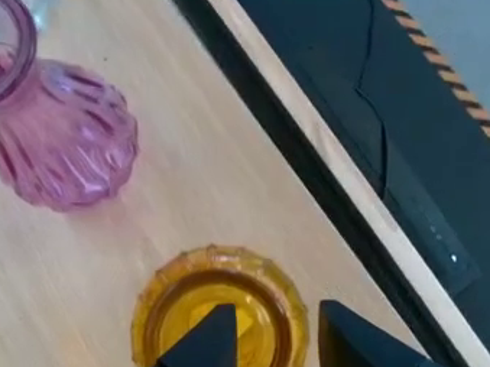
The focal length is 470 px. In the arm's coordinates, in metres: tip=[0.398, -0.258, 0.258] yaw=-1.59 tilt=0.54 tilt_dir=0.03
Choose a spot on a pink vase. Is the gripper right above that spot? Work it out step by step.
Pink vase: pixel (58, 124)
Where the gripper would land: (262, 325)
Gap right in the image ≈ -0.073 m
Gap up in the image ≈ 0.069 m
Image right, in the arm's axes = (cos(yaw), sin(yaw)) = (cos(-1.59), sin(-1.59)) = (-0.019, -1.000)
Image up, in the arm's axes = (-sin(yaw), cos(yaw)) = (1.000, -0.019)
Move = gap right * image right + gap up * image up = -0.073 * (-0.019, -1.000) + 0.069 * (1.000, -0.019) = (0.070, 0.072) m
Goal = tip + move = (0.398, -0.258) + (0.070, 0.072) = (0.468, -0.186) m
Distance to move = sqrt(0.070^2 + 0.072^2) = 0.100 m
Lined up (within 0.02 m)? 0.100 >= 0.02, so no
